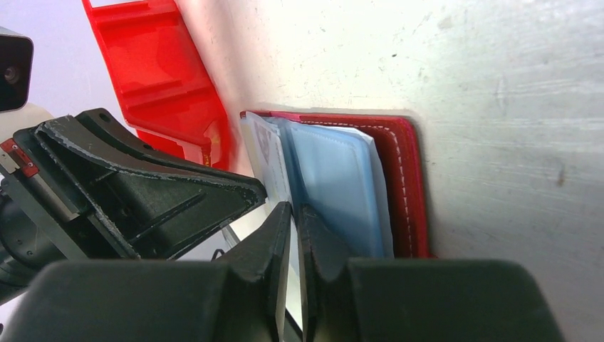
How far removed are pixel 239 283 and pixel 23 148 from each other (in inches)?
6.85

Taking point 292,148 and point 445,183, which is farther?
point 292,148

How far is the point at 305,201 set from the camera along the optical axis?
0.143 m

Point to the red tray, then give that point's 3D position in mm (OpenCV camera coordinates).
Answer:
(157, 64), at (-126, -93, 270)

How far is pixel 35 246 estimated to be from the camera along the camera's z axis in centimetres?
17.4

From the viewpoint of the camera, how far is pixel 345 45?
0.092 m

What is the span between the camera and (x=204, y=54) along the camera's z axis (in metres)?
0.274

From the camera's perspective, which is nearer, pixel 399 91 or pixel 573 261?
pixel 573 261

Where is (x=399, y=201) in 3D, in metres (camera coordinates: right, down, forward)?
(0.029, 0.009, 0.090)

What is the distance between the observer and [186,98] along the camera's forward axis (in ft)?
0.874

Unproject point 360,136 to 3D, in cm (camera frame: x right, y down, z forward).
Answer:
(1.8, -1.0, 9.2)

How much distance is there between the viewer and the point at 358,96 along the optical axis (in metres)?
0.095

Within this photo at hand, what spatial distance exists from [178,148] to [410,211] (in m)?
0.329

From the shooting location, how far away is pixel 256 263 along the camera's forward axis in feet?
0.246

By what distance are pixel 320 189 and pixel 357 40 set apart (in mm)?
58

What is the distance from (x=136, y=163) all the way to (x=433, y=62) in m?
0.164

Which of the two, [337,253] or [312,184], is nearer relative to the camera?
[337,253]

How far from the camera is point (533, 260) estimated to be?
0.062m
